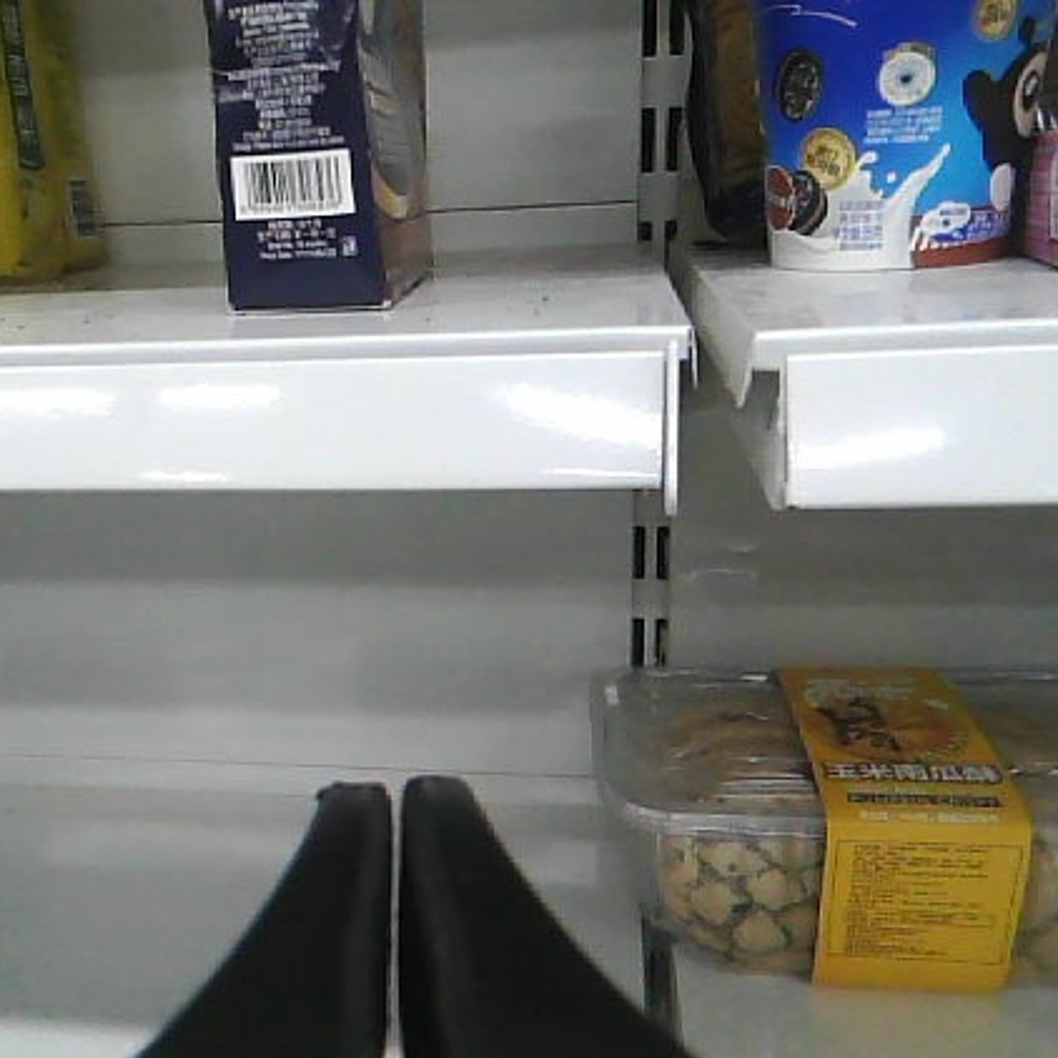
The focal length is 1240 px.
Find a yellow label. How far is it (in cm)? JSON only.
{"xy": [928, 826], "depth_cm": 46.3}
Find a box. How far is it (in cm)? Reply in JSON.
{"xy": [317, 76], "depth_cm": 30.2}
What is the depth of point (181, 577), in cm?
68.0
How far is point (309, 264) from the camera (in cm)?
31.9
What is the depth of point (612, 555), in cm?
62.9
